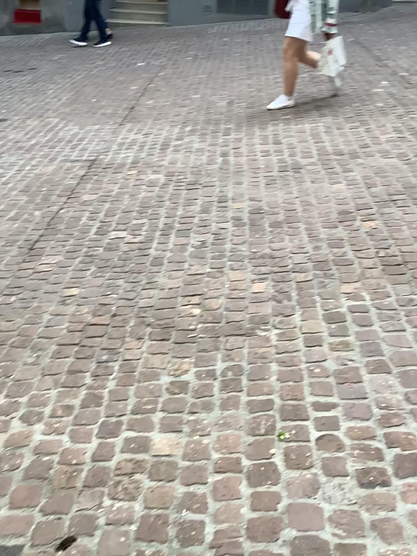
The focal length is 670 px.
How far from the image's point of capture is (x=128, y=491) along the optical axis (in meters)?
2.02

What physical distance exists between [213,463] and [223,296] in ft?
3.78

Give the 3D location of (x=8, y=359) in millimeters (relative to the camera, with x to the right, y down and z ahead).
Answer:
(-839, 341, 2799)

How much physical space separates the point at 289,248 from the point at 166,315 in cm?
88

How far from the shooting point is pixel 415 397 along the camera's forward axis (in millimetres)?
2301

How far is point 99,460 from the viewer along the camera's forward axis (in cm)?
216

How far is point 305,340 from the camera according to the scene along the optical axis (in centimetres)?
271

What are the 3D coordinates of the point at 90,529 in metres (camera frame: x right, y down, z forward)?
(-0.34, 0.72, 1.89)

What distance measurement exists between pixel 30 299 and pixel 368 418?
1808mm

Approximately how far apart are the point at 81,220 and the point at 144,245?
677 mm

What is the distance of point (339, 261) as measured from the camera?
3.36 m

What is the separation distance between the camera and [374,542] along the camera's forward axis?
5.73 feet

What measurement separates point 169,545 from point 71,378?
98cm

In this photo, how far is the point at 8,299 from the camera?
3.32m

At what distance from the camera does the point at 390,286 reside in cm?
306

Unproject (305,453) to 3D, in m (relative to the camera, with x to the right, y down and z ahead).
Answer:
(0.30, 0.55, 2.10)

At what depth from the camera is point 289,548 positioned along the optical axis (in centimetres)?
176

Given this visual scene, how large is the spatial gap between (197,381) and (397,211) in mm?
1960
